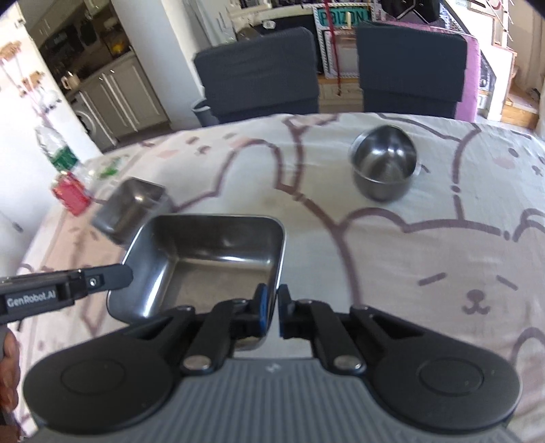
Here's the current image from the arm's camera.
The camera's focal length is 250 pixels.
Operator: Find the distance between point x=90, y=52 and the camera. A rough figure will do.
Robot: 173 cm
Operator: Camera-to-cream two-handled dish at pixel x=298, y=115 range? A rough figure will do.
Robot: Not in view
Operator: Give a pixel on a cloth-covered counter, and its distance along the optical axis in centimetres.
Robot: x=409, y=256, 24 cm
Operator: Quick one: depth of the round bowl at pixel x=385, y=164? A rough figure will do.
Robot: 31 cm
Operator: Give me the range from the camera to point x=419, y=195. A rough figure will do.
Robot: 28 cm
